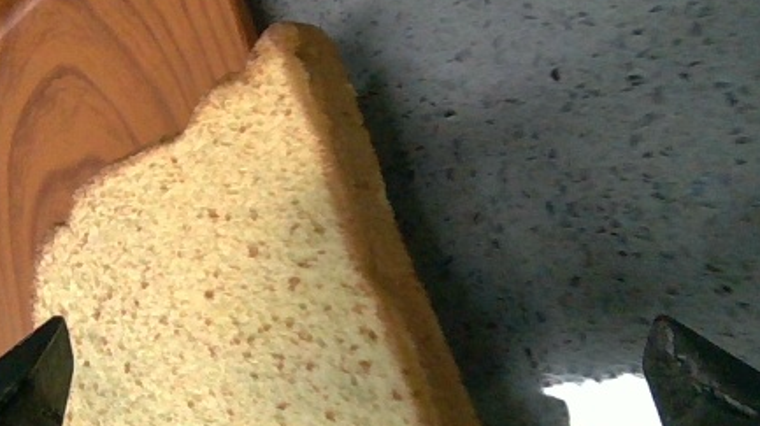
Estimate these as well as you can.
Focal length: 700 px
Along the horizontal axis, is the gripper to the left of the bread at (269, 405)? Return a boolean.
False
Given that the bread at (269, 405) won't move, must the orange tray at (88, 55) go left or right to reach it?
Right.
Is the bread at (269, 405) farther from the camera or closer to it than the orange tray at (88, 55)?
Closer.
